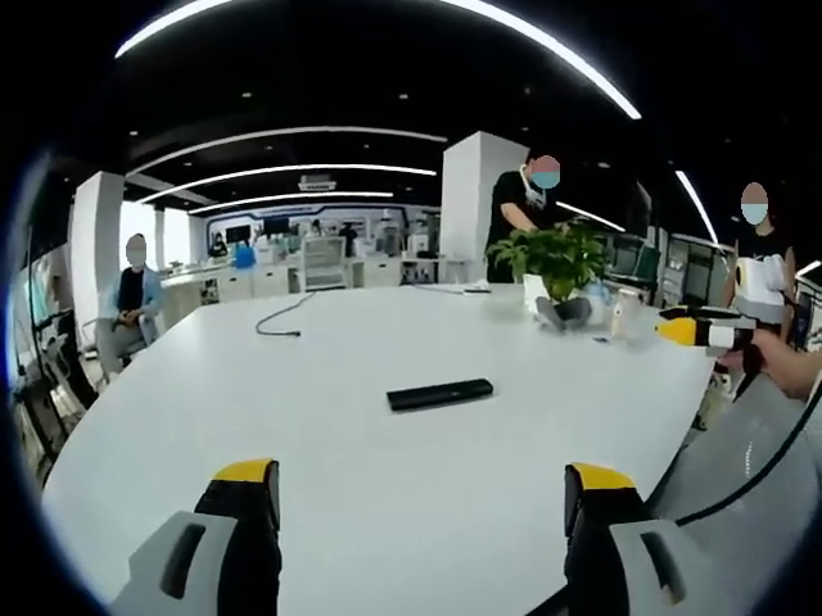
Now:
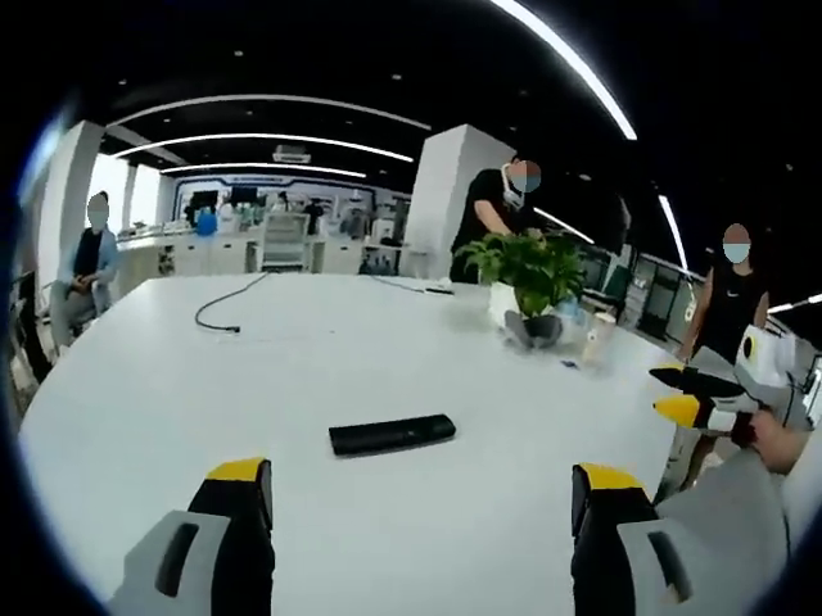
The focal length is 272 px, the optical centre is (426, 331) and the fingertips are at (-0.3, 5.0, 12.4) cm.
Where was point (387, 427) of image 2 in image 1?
[434, 390]
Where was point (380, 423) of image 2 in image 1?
[428, 387]
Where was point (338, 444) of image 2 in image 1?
[394, 404]
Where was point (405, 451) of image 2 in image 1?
[450, 406]
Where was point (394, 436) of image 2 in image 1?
[440, 396]
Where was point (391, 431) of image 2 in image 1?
[437, 393]
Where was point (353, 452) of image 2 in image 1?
[407, 408]
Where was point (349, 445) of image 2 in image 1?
[403, 404]
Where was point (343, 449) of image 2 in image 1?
[398, 407]
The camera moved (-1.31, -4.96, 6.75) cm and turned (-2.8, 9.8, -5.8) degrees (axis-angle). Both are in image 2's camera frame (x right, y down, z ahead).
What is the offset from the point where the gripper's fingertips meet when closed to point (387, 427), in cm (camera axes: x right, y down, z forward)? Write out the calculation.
In image 1: (434, 390)
Lens distortion: too large to triangulate
Estimated depth ≈ 29.5 cm
Right of the camera ≈ -4.5 cm
Down from the camera ≈ 11.0 cm
Offset = (right, down, depth) − fingertips = (-4.5, 11.0, 29.5) − (-0.3, 5.0, 12.4) = (-4.2, 6.0, 17.1) cm
Is that point where the fingertips would close? no
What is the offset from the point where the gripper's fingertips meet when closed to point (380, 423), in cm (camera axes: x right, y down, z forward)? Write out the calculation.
In image 1: (428, 387)
Lens distortion: too large to triangulate
Estimated depth ≈ 30.0 cm
Right of the camera ≈ -5.4 cm
Down from the camera ≈ 10.6 cm
Offset = (right, down, depth) − fingertips = (-5.4, 10.6, 30.0) − (-0.3, 5.0, 12.4) = (-5.1, 5.6, 17.6) cm
Is that point where the fingertips would close? no
